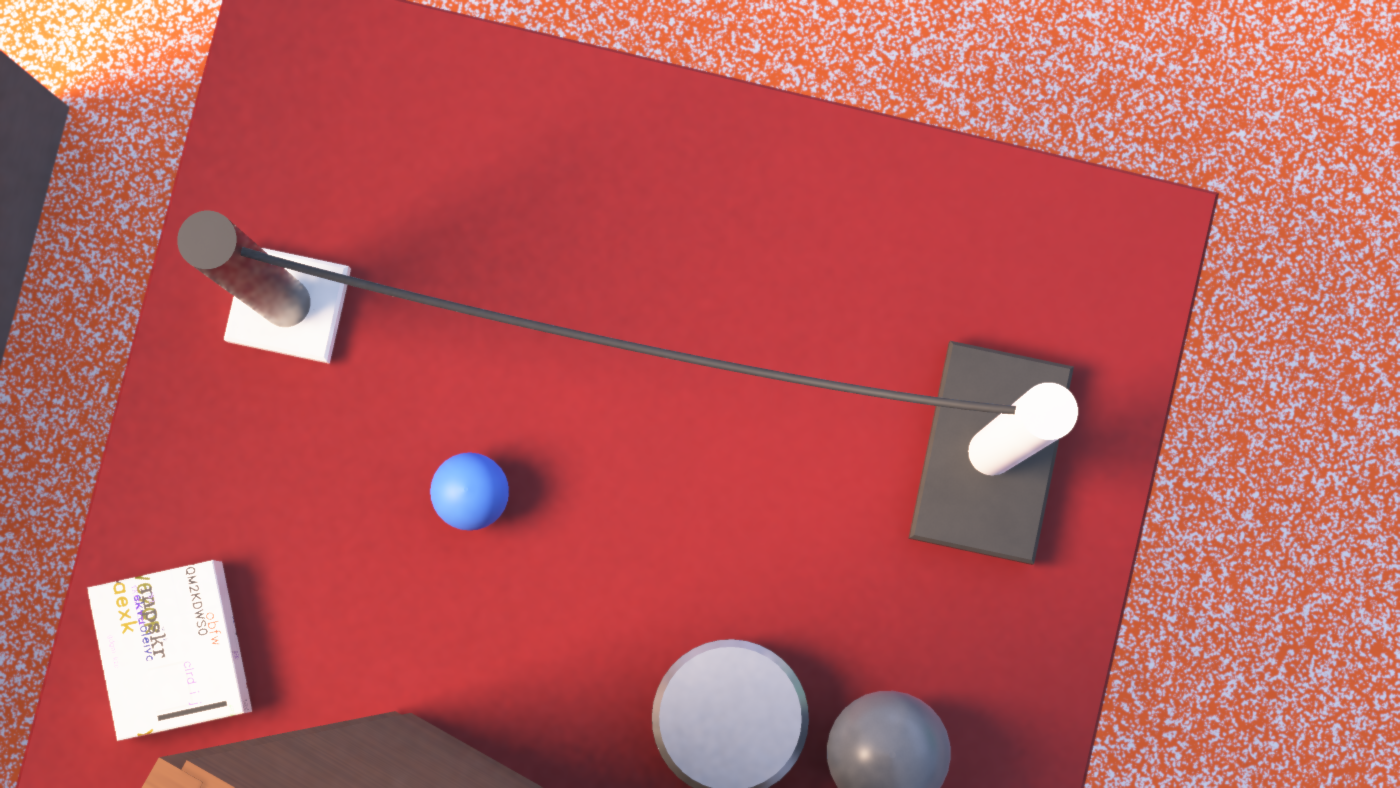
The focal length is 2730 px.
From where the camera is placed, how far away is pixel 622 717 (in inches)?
59.47

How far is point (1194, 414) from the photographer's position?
2.36m

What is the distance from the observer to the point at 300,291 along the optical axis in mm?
1482

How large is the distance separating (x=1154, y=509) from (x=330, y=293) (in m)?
1.03

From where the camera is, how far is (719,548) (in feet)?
4.98

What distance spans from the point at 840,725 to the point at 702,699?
7.6cm

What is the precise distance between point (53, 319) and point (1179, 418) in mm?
979

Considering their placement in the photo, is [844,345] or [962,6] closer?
[844,345]

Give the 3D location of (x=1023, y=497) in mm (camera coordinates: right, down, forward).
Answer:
(178, 57, 1505)

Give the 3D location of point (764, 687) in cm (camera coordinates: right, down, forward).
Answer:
(3.5, 15.9, 147.7)

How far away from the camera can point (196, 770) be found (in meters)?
0.87

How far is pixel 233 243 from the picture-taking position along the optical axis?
1.28 m

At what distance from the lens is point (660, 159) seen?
1.54m

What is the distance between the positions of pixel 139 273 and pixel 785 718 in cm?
108.1

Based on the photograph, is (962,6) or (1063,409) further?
(962,6)

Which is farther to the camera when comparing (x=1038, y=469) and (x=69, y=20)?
(x=69, y=20)

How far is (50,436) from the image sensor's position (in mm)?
2361
